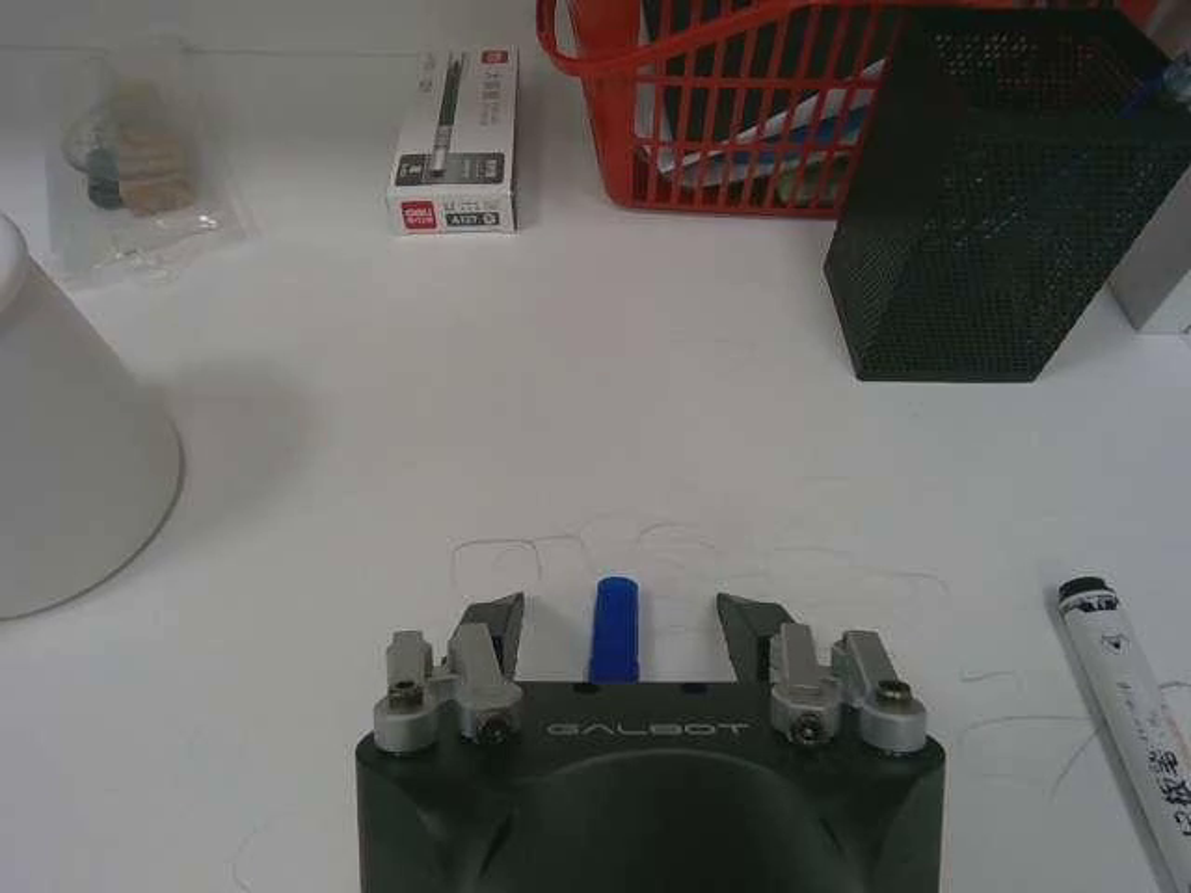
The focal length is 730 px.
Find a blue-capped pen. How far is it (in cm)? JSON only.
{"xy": [615, 631], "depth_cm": 20.6}
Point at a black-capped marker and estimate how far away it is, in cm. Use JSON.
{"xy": [1121, 707], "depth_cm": 19.6}
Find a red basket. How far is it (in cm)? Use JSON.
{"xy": [745, 95], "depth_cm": 29.0}
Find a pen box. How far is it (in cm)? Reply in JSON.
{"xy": [456, 140], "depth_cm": 34.8}
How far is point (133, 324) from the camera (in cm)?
30.5
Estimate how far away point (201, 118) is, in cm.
40.0
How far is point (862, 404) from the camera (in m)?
0.278
